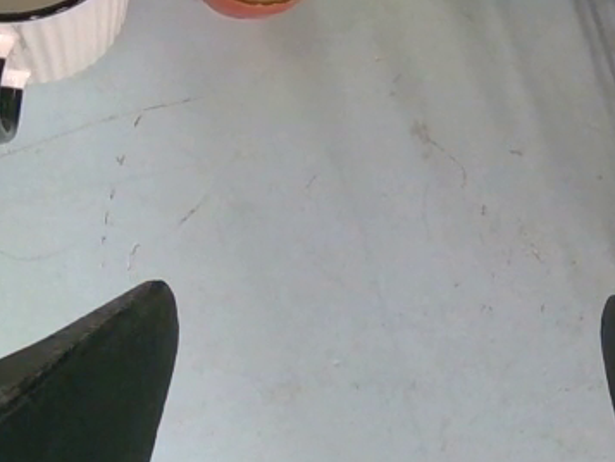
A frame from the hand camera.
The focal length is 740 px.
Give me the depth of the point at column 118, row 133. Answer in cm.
33.8

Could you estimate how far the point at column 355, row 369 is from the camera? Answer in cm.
35.9

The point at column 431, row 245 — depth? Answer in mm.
373

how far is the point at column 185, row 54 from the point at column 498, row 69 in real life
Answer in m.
0.164

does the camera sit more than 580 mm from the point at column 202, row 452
no

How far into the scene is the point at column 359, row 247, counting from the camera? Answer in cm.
36.3

